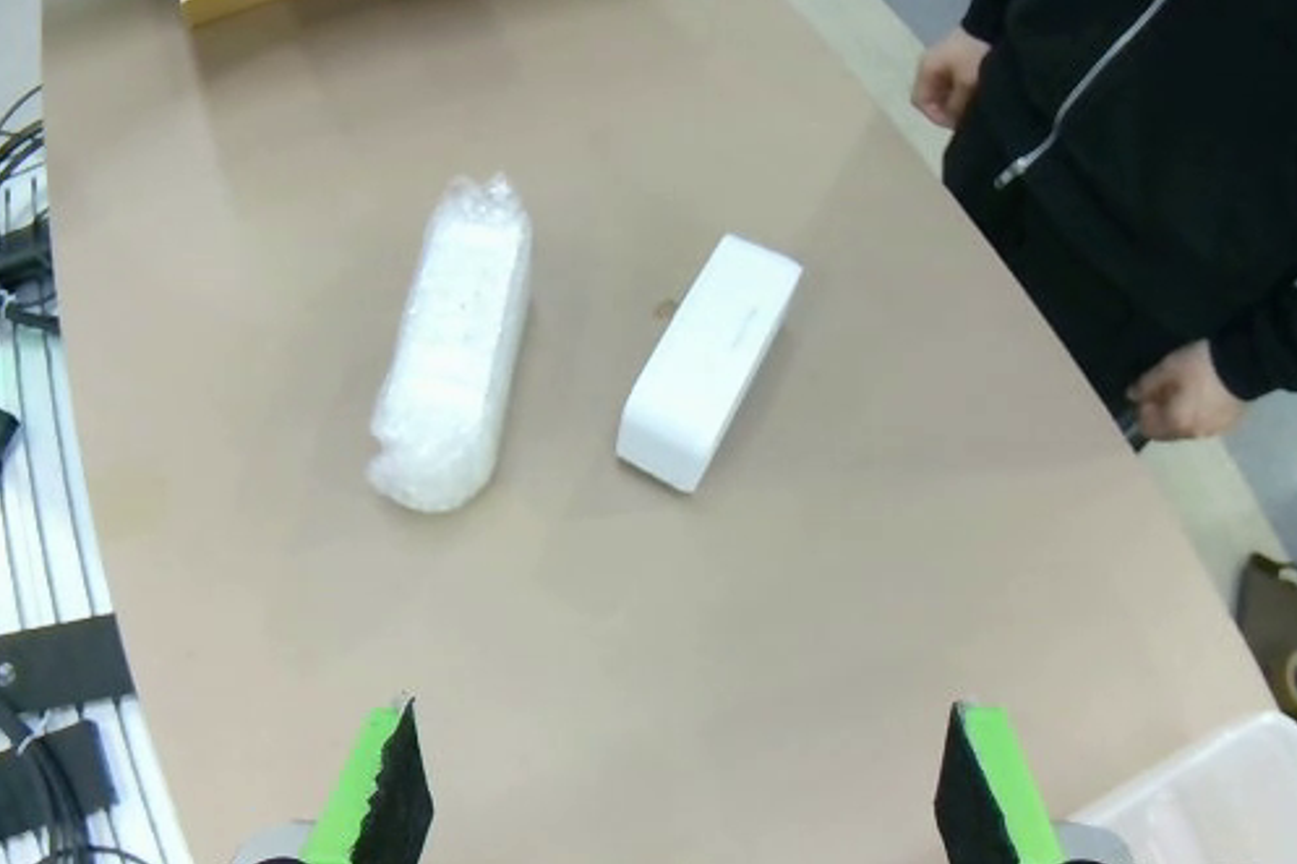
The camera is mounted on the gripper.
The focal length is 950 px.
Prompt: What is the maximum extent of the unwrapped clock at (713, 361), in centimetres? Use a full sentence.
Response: The physical length of the unwrapped clock at (713, 361) comes to roughly 13.8 cm.

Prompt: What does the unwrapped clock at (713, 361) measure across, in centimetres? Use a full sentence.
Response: The physical width of the unwrapped clock at (713, 361) comes out to 5.0 cm.

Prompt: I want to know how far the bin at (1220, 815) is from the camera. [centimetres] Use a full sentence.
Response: From the viewpoint of this photo, the bin at (1220, 815) is 42.0 cm away.

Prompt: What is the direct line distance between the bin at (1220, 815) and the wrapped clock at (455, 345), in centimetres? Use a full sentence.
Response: In the real scene, the bin at (1220, 815) and the wrapped clock at (455, 345) are separated by 47.6 cm, point to point.

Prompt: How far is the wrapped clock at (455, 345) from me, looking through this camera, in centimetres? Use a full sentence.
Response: In this image, the depth of the wrapped clock at (455, 345) is roughly 45.4 cm.

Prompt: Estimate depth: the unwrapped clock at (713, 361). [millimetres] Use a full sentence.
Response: From the lens, the unwrapped clock at (713, 361) is about 471 mm away.

